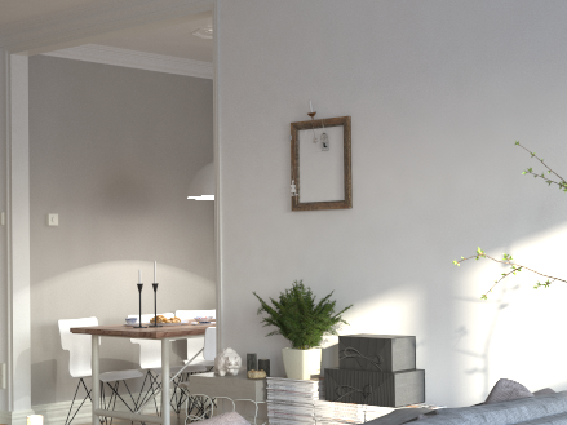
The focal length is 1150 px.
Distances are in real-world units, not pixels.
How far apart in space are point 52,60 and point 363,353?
3.88 m

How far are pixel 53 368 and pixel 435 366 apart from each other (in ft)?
11.9

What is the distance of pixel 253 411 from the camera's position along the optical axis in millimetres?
6228

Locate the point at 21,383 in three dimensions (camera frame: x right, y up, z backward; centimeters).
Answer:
(-180, -117, -777)

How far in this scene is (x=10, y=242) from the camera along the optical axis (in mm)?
7765

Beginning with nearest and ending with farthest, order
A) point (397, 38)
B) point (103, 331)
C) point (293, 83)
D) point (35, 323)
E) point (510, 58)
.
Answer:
point (510, 58)
point (397, 38)
point (293, 83)
point (103, 331)
point (35, 323)

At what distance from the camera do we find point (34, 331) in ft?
26.4

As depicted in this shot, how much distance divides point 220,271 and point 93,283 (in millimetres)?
2328

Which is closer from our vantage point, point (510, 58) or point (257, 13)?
point (510, 58)

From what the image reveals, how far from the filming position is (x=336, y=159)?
588 cm

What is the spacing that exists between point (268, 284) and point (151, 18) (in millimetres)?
1827

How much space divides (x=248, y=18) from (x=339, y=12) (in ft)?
2.09

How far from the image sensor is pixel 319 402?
18.3 feet

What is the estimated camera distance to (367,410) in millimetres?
5379

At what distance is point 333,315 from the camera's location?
5.87 m

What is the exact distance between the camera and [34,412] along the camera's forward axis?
25.7 ft

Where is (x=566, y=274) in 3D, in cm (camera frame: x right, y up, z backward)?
(123, -27, -502)

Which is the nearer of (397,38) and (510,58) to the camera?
(510,58)

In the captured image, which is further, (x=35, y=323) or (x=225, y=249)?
(x=35, y=323)

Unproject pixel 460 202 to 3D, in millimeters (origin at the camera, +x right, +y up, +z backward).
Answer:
(825, 48, -5382)

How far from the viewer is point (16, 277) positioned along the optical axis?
777 centimetres

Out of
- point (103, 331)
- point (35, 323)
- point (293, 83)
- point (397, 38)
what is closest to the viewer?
point (397, 38)

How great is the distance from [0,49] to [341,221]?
3.24 m
